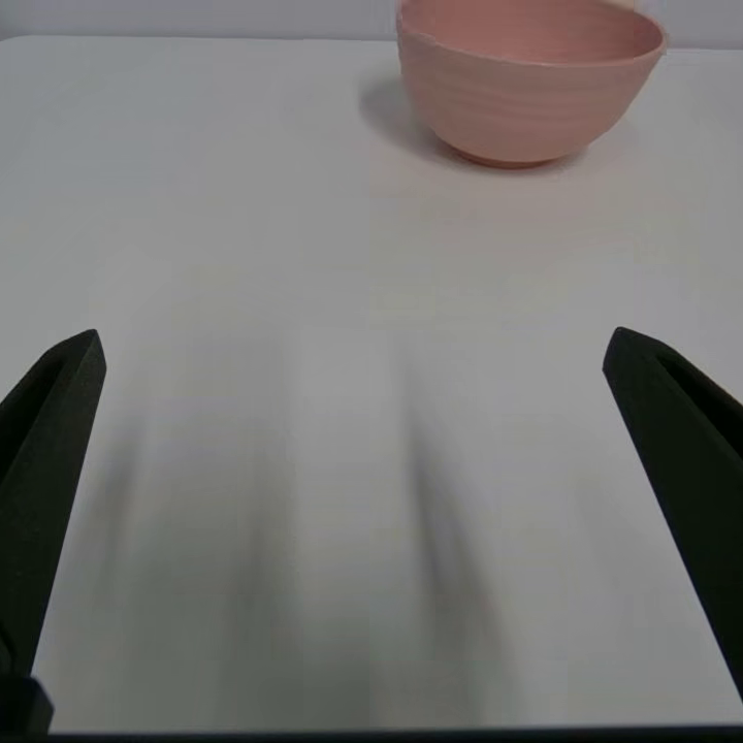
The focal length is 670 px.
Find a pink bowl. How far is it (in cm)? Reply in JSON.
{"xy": [525, 70], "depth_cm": 32.1}
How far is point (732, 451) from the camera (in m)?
0.089
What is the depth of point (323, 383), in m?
0.262
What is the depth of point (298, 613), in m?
0.194
